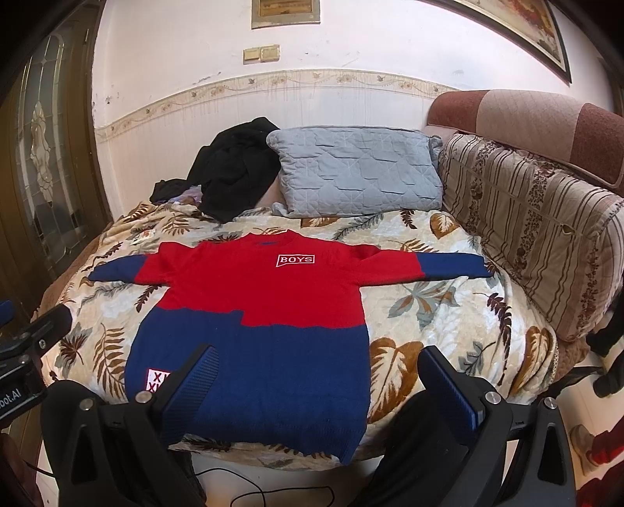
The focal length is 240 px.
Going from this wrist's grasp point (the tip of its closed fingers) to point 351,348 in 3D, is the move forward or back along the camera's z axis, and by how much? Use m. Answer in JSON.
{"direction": "forward", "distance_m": 0.205}

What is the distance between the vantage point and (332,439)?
0.26m

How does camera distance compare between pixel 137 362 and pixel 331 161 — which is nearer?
pixel 137 362

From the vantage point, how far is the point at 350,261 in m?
0.53

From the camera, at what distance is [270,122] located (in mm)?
935

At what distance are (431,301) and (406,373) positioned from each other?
168 millimetres

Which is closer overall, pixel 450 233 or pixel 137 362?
pixel 137 362

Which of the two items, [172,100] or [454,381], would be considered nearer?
[454,381]

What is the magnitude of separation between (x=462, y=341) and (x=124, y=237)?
1054 millimetres

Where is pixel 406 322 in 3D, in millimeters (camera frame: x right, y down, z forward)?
(152, 80, 378)

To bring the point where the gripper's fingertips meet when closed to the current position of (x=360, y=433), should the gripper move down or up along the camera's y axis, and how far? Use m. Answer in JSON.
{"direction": "down", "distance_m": 0.168}

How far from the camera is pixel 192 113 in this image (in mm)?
864

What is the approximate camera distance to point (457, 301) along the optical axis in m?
0.40

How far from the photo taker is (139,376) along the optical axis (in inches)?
11.05

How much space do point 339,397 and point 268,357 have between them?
115mm

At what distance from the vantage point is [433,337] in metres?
0.34

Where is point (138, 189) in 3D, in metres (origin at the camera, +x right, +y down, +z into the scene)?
(-1.049, -0.506, 1.059)

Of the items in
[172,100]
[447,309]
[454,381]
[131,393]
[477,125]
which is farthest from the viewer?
[172,100]

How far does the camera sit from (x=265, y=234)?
0.67 m

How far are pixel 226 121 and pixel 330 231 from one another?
80.5 centimetres

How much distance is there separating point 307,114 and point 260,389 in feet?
3.58

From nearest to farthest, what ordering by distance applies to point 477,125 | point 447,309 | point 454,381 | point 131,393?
point 454,381 < point 131,393 < point 447,309 < point 477,125

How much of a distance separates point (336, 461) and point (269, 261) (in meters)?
0.45

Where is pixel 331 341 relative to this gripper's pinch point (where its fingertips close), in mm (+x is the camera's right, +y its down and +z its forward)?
(21, 61, 216)

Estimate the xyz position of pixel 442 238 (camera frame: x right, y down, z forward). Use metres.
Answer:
(0.355, -0.104, 0.608)

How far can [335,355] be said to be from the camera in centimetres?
32.6

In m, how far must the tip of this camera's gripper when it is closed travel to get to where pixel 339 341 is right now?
0.23
